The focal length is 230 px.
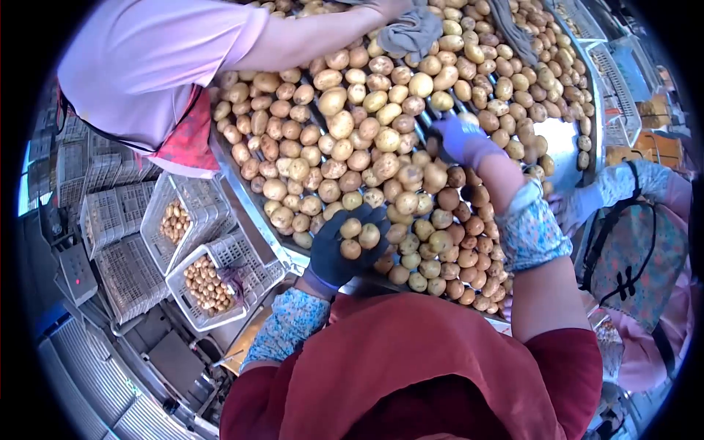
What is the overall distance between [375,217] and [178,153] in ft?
1.408

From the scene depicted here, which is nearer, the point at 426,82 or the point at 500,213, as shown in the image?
the point at 500,213

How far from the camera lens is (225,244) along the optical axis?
86.2cm

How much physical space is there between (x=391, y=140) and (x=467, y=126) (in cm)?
13.1

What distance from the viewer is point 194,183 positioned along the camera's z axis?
2.762ft

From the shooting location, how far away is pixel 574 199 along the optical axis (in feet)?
1.137

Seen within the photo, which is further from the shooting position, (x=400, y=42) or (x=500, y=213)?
(x=400, y=42)

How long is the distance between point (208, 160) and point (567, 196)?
0.870 meters

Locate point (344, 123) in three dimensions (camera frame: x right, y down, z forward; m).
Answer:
(-0.031, -0.182, 0.356)

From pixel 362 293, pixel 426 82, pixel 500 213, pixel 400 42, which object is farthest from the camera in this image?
pixel 362 293

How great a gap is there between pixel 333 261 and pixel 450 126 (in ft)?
0.965

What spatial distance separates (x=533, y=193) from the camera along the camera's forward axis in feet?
0.734

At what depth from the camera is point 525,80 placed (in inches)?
12.09

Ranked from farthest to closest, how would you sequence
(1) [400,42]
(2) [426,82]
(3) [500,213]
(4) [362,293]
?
1. (4) [362,293]
2. (2) [426,82]
3. (1) [400,42]
4. (3) [500,213]

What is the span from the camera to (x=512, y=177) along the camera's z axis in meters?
0.239

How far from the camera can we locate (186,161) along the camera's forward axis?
0.376 metres

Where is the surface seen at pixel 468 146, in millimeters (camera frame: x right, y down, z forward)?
(152, -120, 285)

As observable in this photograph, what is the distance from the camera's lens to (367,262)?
14.18 inches

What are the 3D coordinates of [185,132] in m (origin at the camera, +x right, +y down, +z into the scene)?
(-0.349, -0.191, 0.308)

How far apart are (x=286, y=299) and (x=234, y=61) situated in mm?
329

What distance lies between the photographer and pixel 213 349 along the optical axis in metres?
1.638

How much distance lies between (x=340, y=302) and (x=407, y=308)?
23.8cm
